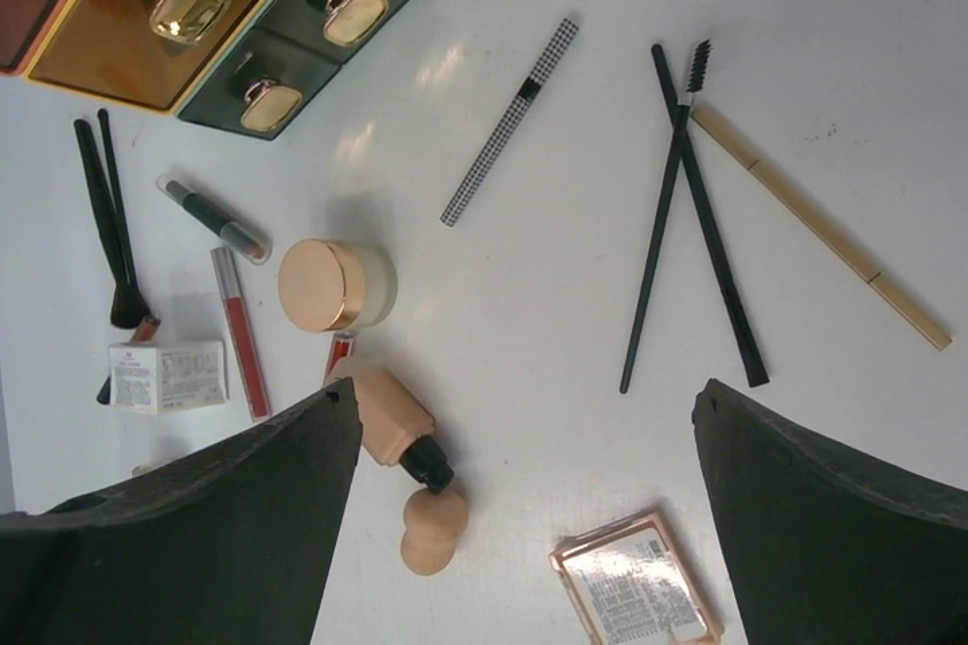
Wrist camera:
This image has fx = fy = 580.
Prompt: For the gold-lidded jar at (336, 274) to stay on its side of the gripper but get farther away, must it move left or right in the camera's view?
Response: Left.

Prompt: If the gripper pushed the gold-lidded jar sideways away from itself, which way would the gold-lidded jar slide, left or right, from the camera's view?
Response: Left.

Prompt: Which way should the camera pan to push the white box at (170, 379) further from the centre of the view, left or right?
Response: Right.

